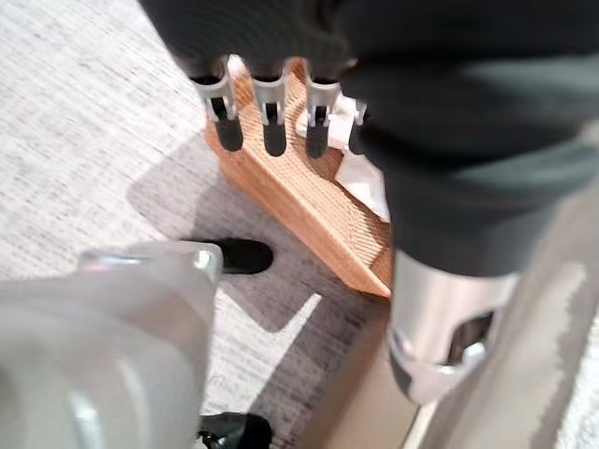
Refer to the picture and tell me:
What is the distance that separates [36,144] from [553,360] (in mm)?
805

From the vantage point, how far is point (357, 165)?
477mm

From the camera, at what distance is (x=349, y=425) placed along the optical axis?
0.340m

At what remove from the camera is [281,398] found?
539 millimetres

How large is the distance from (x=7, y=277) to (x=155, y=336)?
1.561ft

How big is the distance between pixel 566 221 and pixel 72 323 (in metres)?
0.583

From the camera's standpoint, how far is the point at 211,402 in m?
0.517

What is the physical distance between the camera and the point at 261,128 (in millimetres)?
473

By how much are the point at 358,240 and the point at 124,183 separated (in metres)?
0.419

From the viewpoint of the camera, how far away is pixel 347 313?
0.580m

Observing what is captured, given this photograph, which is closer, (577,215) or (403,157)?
(403,157)

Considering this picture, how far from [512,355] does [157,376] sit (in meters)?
0.385

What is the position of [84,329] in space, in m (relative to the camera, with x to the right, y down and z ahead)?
(-0.120, 0.048, 0.160)

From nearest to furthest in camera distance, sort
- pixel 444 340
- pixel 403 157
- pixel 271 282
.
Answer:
pixel 403 157
pixel 444 340
pixel 271 282

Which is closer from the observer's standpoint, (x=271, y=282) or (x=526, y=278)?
(x=526, y=278)

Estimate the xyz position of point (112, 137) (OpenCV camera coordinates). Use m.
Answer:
(-0.336, -0.180, 0.511)

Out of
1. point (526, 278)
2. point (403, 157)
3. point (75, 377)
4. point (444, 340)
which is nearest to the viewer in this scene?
point (403, 157)

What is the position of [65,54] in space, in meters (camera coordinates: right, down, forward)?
(-0.419, -0.325, 0.506)

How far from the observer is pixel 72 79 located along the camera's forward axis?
50.6 centimetres

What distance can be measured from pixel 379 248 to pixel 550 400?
11.27 inches

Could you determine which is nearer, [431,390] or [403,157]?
[403,157]

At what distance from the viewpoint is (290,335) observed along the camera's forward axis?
55.5 cm

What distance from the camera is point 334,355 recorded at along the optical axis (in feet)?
1.861
